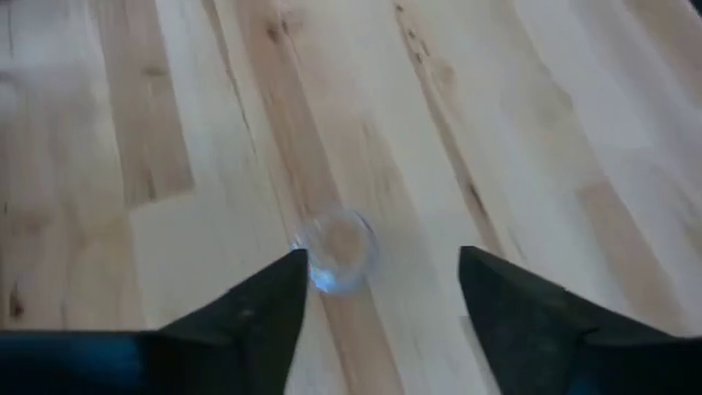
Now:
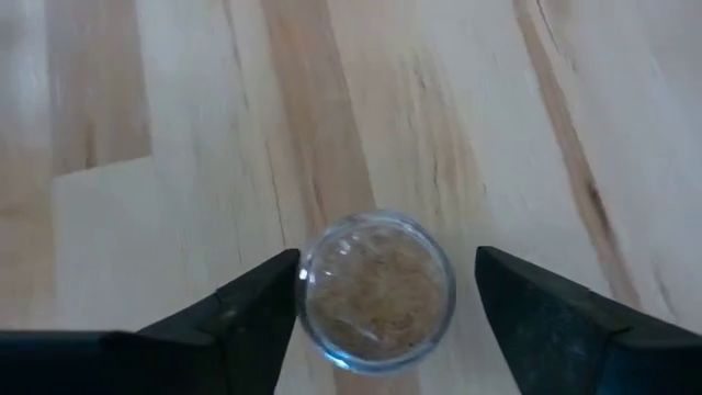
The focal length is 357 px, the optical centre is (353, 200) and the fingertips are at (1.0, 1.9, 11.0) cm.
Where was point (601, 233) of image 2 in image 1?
[479, 214]
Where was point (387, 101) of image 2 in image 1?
[345, 144]
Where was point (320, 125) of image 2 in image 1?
[303, 163]
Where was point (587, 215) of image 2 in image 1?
[470, 203]
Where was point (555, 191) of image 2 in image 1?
[450, 190]
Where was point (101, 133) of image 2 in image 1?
[157, 174]
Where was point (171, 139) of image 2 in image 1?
[206, 175]
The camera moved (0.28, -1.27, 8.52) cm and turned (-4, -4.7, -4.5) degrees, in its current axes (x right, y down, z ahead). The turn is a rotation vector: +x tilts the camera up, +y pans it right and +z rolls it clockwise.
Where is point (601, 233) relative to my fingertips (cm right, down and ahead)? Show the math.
Same point in image 1: (479, 214)
Lens distortion: small
With the camera's turn undone = (479, 214) rotated by (4, 4.7, 4.5) degrees = (512, 200)
Shift in x = 512 − 601 = -89 px
Pixels from centre = 512 − 353 = 159 px
Depth = (focal length × move right − pixels from centre × move ahead) ÷ shift = (357 × 0.28 − 159 × 8.52) ÷ (-89) = (99.96 − 1354.68) ÷ (-89) = -1254.72 ÷ (-89) = 14.1 cm
Right of the camera ≈ 10.0 cm
Down from the camera ≈ 1.3 cm
From the fingertips = (right, down, depth) − fingertips = (10.0, 1.3, 14.1) − (1.0, 1.9, 11.0) = (9.0, -0.6, 3.1) cm
Would closing now pinch that exact spot? no
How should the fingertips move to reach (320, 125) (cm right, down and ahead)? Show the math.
Same point in image 1: (303, 163)
Lens distortion: small
With the camera's turn undone = (303, 163) rotated by (4, 4.7, 4.5) degrees = (336, 135)
Shift in x = 336 − 320 = 16 px
Pixels from centre = 336 − 353 = -17 px
Depth = (focal length × move right − pixels from centre × move ahead) ÷ shift = (357 × 0.28 − (-17) × 8.52) ÷ 16 = (99.96 − (-144.84)) ÷ 16 = 244.8 ÷ 16 = 15.3 cm
Right of the camera = (x − centre x) × depth ÷ focal length = (320 − 353) × 15.3 ÷ 357 = -1.4 cm
Down from the camera = (y − centre y) × depth ÷ focal length = (125 − 200) × 15.3 ÷ 357 = -3.2 cm
From the fingertips = (right, down, depth) − fingertips = (-1.4, -3.2, 15.3) − (1.0, 1.9, 11.0) = (-2.4, -5.1, 4.3) cm
Would closing now pinch that exact spot? no
